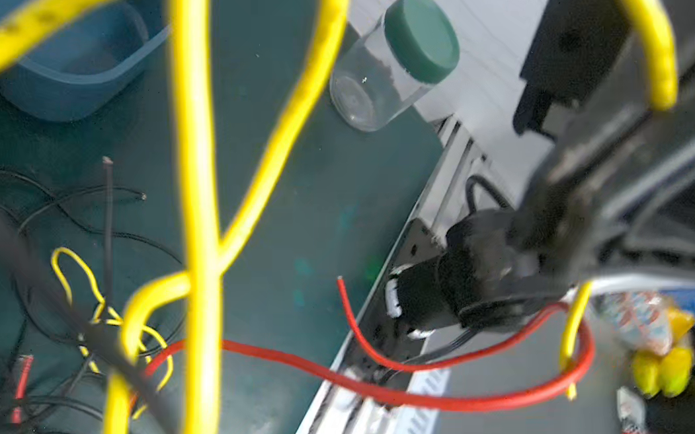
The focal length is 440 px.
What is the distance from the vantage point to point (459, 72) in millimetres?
649

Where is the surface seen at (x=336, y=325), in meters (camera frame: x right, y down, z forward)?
(-0.012, 0.093, 0.402)

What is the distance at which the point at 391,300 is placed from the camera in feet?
1.449

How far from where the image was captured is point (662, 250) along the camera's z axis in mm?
98

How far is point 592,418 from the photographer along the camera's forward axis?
0.636 metres

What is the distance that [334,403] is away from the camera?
369 millimetres

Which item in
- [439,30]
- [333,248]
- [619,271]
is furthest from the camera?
[439,30]

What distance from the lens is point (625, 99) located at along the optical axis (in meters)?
0.079

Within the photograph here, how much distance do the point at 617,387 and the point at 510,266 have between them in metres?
0.485

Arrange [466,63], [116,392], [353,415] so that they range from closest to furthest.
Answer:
[116,392] < [353,415] < [466,63]

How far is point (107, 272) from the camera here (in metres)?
0.273

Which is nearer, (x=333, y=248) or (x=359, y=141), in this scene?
(x=333, y=248)

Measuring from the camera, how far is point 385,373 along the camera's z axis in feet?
1.331

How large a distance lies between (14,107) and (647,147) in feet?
1.132

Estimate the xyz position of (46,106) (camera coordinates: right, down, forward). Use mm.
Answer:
(-196, -68, 266)

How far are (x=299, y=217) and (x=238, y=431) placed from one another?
18.9 centimetres

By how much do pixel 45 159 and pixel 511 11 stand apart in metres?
0.530

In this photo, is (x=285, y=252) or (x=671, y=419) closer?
(x=285, y=252)

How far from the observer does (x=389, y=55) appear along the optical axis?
1.486 ft

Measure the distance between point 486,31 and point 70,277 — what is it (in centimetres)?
54.6

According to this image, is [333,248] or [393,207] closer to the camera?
[333,248]

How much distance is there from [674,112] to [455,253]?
31.5 centimetres

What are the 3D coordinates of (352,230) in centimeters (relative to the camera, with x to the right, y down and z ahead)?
(0.1, 1.4, 46.0)
